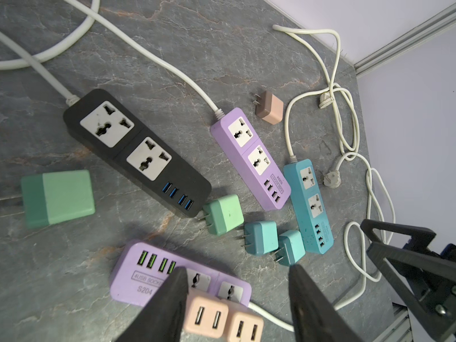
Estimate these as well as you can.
Estimate the position of the purple plastic power strip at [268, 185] with respect to the gripper's fingertips: three numbers x, y, z in centimeters, camera axes x forward, y left, z up. Answer: (20.3, -5.3, 2.5)
